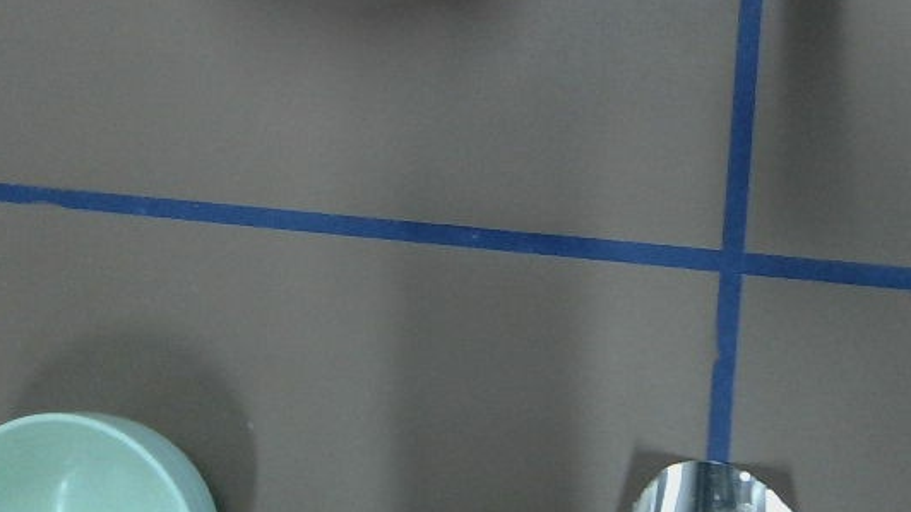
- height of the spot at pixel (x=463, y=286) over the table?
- Approx. 0.0 cm
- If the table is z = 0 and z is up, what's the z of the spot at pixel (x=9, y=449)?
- Approx. 4.0 cm
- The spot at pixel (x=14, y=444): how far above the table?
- Approx. 4.0 cm
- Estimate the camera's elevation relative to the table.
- Approx. 37.6 cm
